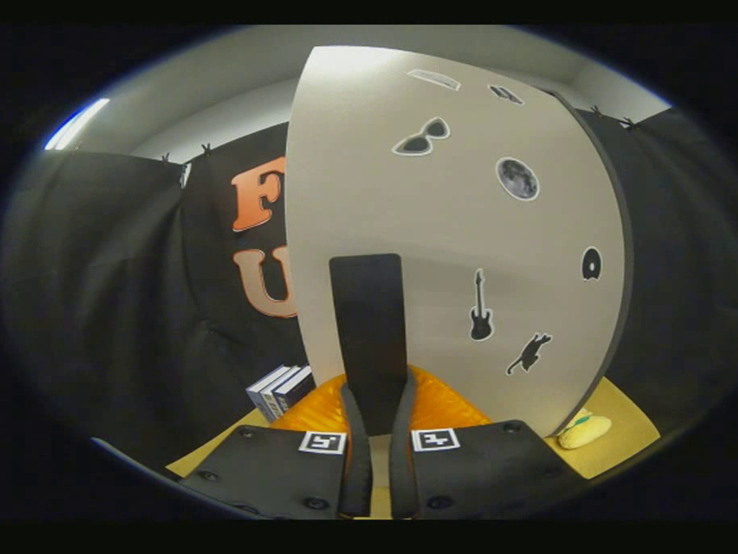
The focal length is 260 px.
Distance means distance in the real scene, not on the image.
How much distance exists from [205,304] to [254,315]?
0.265 meters

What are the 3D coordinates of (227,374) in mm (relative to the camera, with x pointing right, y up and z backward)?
(-613, -474, -948)

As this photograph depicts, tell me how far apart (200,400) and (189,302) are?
19.39 inches

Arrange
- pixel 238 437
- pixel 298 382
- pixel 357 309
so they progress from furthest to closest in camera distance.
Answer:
pixel 298 382, pixel 357 309, pixel 238 437

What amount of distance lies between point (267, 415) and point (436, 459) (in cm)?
60.8

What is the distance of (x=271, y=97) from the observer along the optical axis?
96.9cm

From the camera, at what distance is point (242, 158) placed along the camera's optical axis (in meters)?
0.896

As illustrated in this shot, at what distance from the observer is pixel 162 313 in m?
0.844

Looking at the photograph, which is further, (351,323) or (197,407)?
(197,407)

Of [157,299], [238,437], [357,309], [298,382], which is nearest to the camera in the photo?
[238,437]

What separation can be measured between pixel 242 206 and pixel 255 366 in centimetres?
71.2

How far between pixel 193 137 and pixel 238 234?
33.49 inches

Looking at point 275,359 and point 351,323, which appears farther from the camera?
point 275,359

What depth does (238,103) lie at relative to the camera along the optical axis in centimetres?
99.2

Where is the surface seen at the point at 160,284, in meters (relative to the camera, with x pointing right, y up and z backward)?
(-0.875, -0.028, -0.856)

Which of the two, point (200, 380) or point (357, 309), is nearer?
point (357, 309)

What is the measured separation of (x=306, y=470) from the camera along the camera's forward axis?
2.11 inches

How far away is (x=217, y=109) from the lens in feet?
3.293

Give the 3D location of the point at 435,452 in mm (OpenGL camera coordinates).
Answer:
(19, -61, -62)

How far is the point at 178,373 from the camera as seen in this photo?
832 millimetres

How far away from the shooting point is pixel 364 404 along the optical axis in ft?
0.416

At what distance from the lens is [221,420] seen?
34.66 inches

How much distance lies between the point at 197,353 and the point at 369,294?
112.5cm
